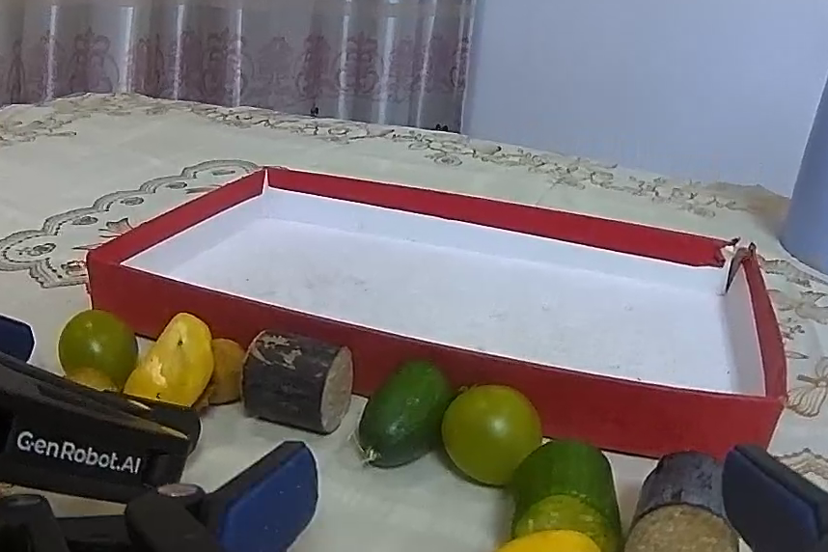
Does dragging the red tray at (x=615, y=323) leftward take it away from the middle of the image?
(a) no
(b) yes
a
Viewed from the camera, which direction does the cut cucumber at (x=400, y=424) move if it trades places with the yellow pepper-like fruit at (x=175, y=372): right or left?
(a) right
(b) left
b
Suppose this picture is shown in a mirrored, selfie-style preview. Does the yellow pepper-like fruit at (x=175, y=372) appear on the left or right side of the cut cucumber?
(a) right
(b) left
a
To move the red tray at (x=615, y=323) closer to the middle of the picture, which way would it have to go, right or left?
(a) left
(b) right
a
